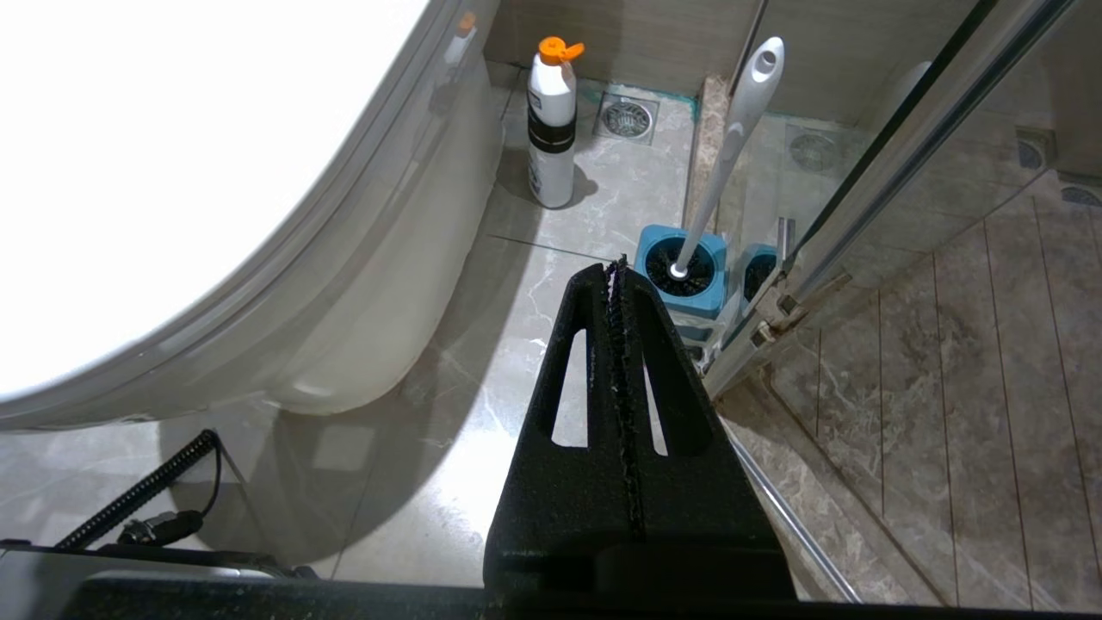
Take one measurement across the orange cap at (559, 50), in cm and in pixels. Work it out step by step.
Physical size ≈ 5.0 cm
Edge pixels: (539, 50), (584, 50)
Size in the image = 584 - 539 = 45 px
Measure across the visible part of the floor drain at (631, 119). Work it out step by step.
Physical size ≈ 7.5 cm
Edge pixels: (603, 119), (650, 119)
Size in the image = 650 - 603 = 47 px
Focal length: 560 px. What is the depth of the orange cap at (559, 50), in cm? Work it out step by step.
Distance from the camera = focal length × physical size / size in the image = 560 × 5.0 / 45 = 62.2 cm
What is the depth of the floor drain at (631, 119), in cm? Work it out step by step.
Distance from the camera = focal length × physical size / size in the image = 560 × 7.5 / 47 = 89.4 cm
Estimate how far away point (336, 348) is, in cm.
55.9
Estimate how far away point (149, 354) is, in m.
0.31
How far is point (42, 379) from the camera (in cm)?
29.8
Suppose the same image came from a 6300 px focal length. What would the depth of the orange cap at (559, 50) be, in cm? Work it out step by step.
Distance from the camera = focal length × physical size / size in the image = 6300 × 5.0 / 45 = 700.0 cm
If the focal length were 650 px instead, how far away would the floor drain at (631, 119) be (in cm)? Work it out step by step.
Distance from the camera = focal length × physical size / size in the image = 650 × 7.5 / 47 = 103.7 cm
